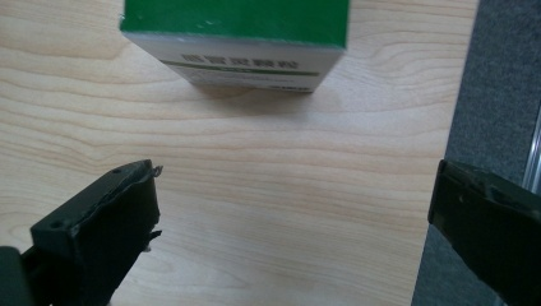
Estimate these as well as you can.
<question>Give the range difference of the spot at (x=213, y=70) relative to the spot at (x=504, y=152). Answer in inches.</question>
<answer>Approximately -25.7 inches.</answer>
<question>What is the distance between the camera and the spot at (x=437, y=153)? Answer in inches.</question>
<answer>Its depth is about 6.5 inches.</answer>
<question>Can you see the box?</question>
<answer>yes</answer>
